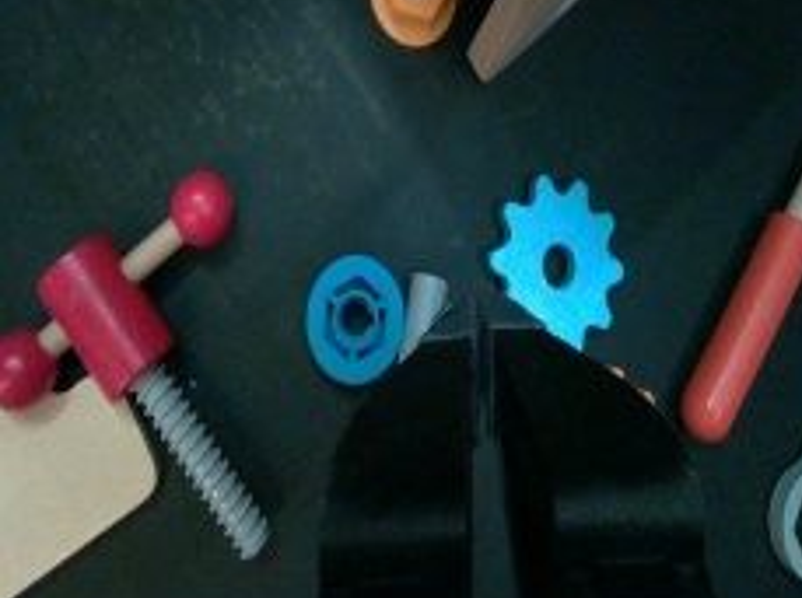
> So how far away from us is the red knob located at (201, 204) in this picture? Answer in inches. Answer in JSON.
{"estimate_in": 7.1}
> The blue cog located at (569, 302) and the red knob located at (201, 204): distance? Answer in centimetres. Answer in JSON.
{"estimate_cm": 13.3}
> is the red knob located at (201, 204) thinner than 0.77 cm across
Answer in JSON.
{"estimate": false}
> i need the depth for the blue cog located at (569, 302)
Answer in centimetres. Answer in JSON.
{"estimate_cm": 21.0}
